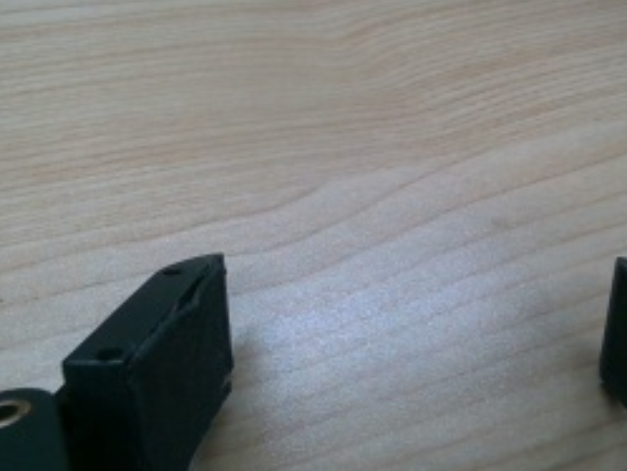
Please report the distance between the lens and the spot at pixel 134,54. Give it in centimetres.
Its depth is about 15.2 centimetres.
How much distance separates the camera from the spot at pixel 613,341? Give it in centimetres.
Looks like 8.6 centimetres.
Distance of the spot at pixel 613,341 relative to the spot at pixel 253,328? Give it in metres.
~0.066 metres
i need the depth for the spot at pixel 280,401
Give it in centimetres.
10.0 centimetres from the camera.
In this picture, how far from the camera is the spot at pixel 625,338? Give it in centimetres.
Approximately 8.1 centimetres.
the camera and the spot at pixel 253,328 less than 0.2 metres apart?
yes
